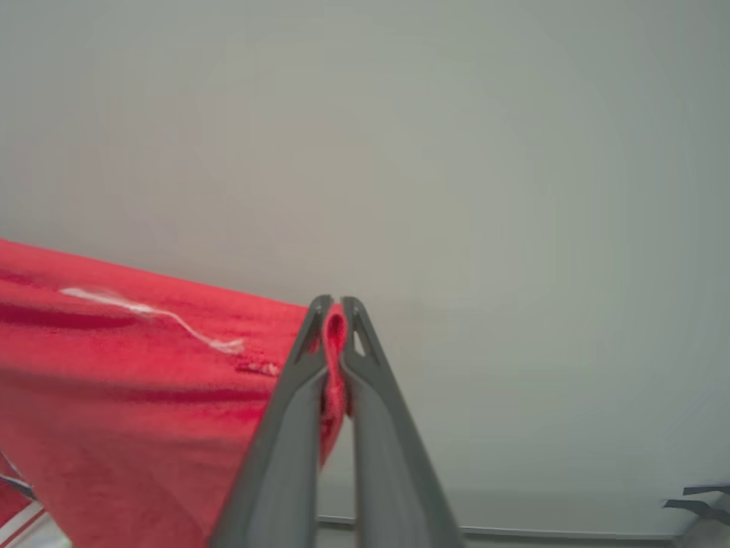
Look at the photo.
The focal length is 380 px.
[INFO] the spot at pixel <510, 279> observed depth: 11.5 in
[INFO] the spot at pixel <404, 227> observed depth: 10.5 in
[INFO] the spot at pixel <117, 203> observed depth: 10.0 in
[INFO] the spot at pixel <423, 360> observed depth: 13.4 in
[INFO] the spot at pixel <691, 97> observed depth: 8.8 in
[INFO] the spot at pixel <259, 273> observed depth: 11.4 in
